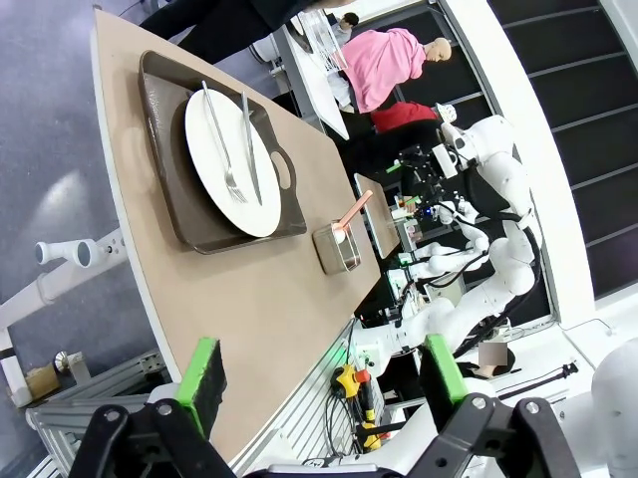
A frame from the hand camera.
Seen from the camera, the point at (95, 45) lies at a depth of 337 millimeters.
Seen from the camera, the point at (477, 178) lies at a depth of 839 millimeters.
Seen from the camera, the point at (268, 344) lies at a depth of 512 millimeters.
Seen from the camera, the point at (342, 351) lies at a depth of 1187 millimeters.
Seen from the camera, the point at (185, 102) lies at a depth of 491 millimeters.
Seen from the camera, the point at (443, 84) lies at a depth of 4366 millimeters.
